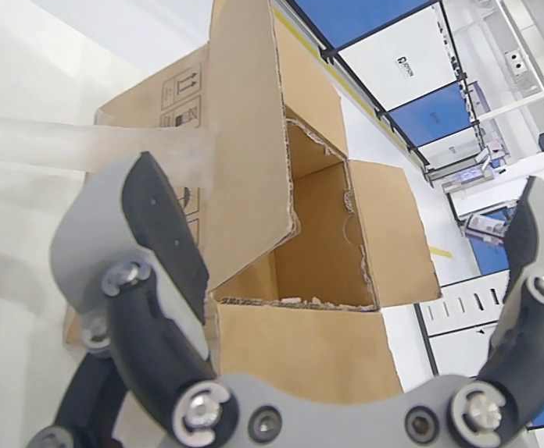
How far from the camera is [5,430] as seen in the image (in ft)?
1.010

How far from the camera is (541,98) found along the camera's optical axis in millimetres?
5301

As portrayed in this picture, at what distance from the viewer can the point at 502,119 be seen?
5.543 m

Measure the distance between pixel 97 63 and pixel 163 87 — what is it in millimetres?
134

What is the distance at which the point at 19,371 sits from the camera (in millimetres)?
324

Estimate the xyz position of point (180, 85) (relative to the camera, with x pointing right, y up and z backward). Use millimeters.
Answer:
(-85, 127, -346)

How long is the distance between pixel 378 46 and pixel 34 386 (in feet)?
11.109

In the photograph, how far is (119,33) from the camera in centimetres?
129.9

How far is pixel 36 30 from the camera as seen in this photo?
387 mm

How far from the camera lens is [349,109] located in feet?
11.082

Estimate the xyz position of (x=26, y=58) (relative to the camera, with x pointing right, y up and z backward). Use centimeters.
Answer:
(-23.8, 15.9, -37.4)

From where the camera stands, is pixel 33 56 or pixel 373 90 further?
pixel 373 90

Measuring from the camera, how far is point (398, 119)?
4.209 m

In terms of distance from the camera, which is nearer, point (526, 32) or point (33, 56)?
point (33, 56)

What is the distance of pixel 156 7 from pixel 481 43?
6107 millimetres

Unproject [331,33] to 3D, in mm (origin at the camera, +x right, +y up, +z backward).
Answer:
(477, 1595, -2900)

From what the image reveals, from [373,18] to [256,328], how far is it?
309.9 centimetres

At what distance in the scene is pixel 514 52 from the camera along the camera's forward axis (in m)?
5.339

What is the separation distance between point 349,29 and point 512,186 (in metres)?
3.502

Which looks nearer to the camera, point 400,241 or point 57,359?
point 57,359

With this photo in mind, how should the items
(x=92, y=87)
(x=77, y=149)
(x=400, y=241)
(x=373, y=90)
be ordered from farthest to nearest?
(x=373, y=90) > (x=400, y=241) > (x=92, y=87) > (x=77, y=149)

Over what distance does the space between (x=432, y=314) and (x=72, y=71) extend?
3.203 m

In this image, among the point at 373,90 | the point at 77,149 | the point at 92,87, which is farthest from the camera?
the point at 373,90
